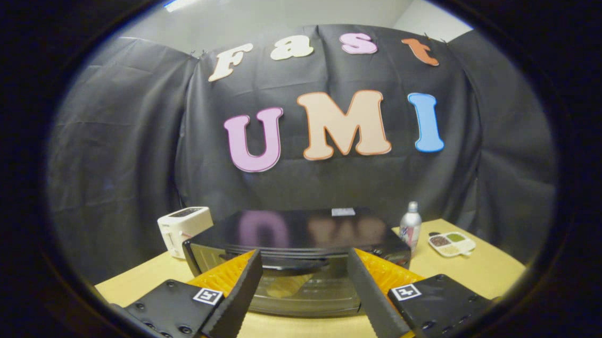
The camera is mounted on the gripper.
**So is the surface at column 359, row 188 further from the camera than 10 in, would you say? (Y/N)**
Y

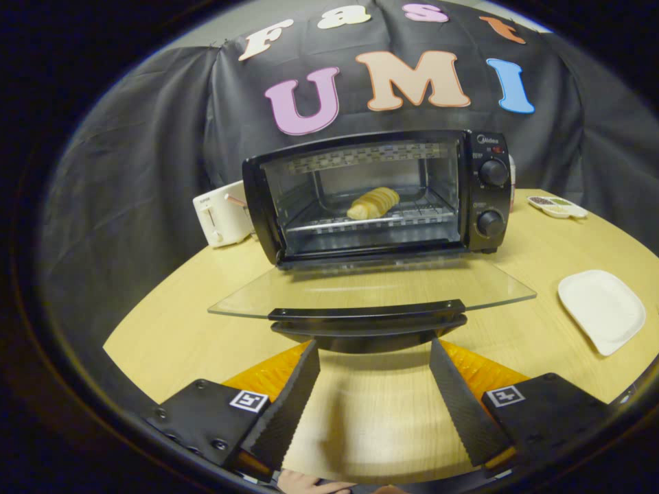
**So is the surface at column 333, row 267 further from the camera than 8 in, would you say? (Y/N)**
Y

